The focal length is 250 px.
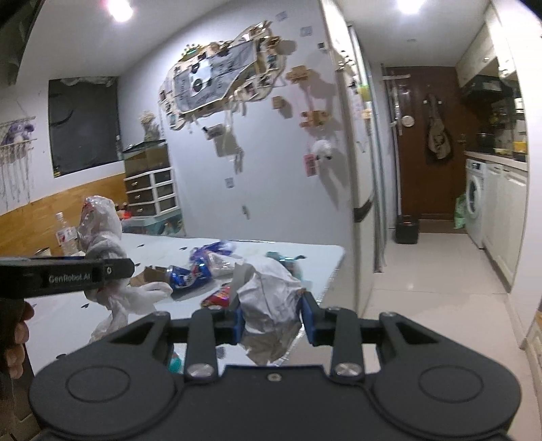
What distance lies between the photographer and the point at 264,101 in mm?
1091

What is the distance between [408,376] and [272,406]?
0.033 meters

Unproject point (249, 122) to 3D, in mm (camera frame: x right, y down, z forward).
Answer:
(-137, -570, 1173)

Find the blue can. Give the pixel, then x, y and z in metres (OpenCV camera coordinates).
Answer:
(185, 273), at (-0.197, 0.079, 0.517)

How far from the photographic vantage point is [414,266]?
1839 millimetres

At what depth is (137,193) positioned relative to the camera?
1.476m

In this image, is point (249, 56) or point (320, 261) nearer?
point (320, 261)

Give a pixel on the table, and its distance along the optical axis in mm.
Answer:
(68, 312), 449 mm

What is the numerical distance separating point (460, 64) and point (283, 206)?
2.515 m

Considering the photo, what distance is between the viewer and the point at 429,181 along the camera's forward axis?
8.237 ft

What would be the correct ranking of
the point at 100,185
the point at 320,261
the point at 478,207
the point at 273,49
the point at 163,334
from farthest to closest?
the point at 478,207 → the point at 100,185 → the point at 273,49 → the point at 320,261 → the point at 163,334

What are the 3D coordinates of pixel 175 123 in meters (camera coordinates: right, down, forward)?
(-0.632, -0.711, 1.386)

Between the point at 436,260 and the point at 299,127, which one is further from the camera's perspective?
the point at 436,260

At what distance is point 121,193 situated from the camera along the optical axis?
5.585 ft

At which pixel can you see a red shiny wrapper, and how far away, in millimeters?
(219, 295), 426 millimeters

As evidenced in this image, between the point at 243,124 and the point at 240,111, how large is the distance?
7.4 cm

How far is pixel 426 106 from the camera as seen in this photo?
7.252 ft

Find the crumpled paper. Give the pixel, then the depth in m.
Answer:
[271,288], 0.123 m

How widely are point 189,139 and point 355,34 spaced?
4.510 feet

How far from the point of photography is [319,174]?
1.110 m

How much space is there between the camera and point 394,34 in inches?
55.05
